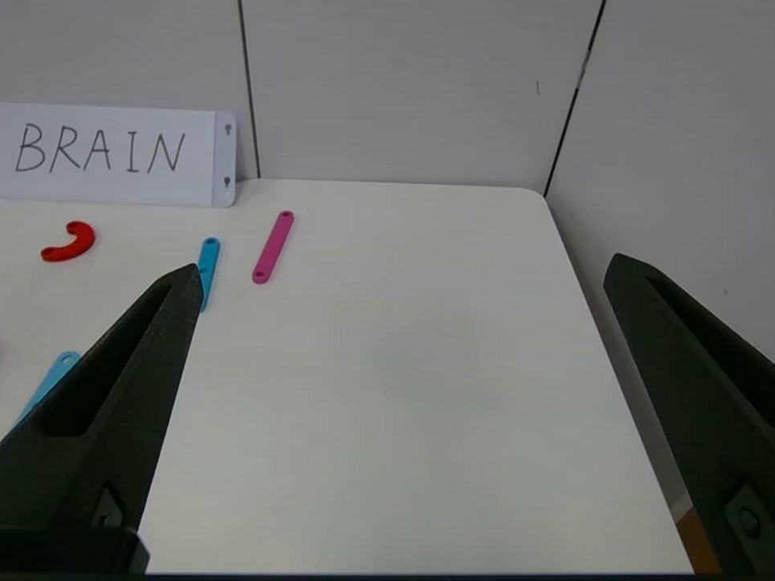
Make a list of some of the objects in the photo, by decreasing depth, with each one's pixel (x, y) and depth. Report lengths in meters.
1. red curved plastic piece: [85, 236]; 0.606 m
2. blue plastic strip: [207, 261]; 0.580 m
3. magenta plastic strip: [262, 271]; 0.570 m
4. blue plastic strip: [64, 362]; 0.471 m

